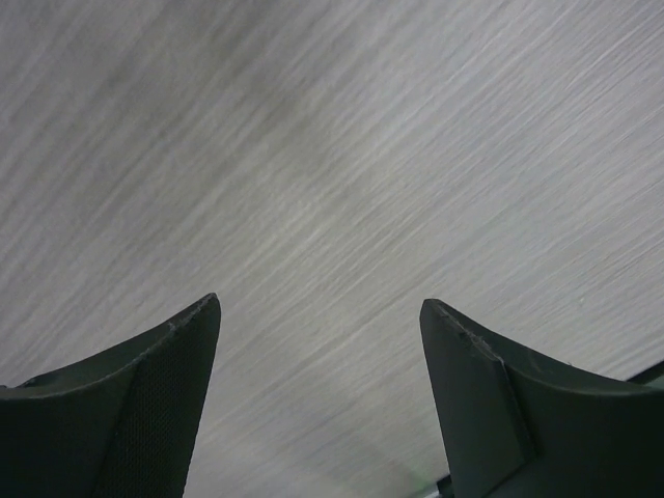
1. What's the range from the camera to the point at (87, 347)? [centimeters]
31.8 centimeters.
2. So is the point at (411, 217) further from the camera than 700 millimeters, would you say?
No.
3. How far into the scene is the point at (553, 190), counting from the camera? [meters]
0.273 meters.
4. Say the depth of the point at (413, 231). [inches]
11.2 inches.
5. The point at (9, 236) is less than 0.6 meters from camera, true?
Yes.
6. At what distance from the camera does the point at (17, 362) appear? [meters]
0.322 meters.
